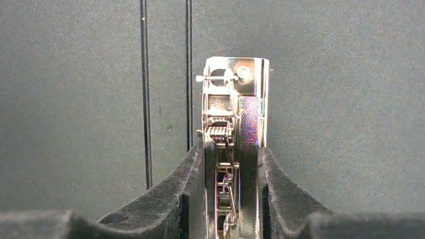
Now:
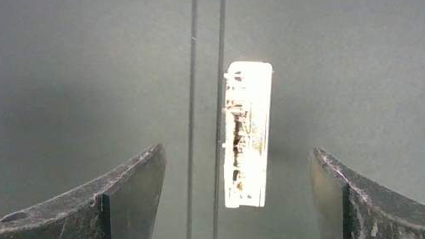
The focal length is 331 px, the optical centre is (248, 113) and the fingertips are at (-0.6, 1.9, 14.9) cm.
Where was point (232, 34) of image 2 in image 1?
[204, 11]
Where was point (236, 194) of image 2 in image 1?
out of view
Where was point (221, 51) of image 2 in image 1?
[189, 39]
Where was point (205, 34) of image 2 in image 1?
[162, 12]
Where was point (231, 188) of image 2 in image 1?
out of view
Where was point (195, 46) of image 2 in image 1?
[148, 32]
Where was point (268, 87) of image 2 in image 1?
[264, 95]
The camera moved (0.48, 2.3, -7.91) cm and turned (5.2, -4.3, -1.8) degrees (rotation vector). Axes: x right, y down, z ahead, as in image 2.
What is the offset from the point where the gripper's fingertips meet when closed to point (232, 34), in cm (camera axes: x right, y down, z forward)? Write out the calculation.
Match in image 1: (204, 11)
Lens distortion: small
Corrected for the turn = (204, 11) rotated by (-5.2, 4.3, 1.8) degrees = (232, 43)
Parallax in y = 43 - 34 = 9 px, too small to triangulate
Estimated depth ≈ 22.4 cm
Right of the camera = (x - centre x) · depth / focal length = (232 - 248) · 22.4 / 331 = -1.1 cm
Down from the camera = (y - centre y) · depth / focal length = (34 - 113) · 22.4 / 331 = -5.3 cm
From the fingertips = (right, down, depth) - fingertips = (-1.1, -5.3, 22.4) - (-0.6, 1.9, 14.9) = (-0.5, -7.2, 7.5) cm
Between the fingers? no
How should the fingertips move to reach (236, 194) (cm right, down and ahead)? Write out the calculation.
Match in image 1: out of view, so can't triangulate
Estimated depth ≈ 23.3 cm
Right of the camera = (x - centre x) · depth / focal length = (236 - 248) · 23.3 / 331 = -0.8 cm
Down from the camera = (y - centre y) · depth / focal length = (194 - 113) · 23.3 / 331 = 5.7 cm
From the fingertips = (right, down, depth) - fingertips = (-0.8, 5.7, 23.3) - (-0.6, 1.9, 14.9) = (-0.2, 3.8, 8.4) cm
Between the fingers? no
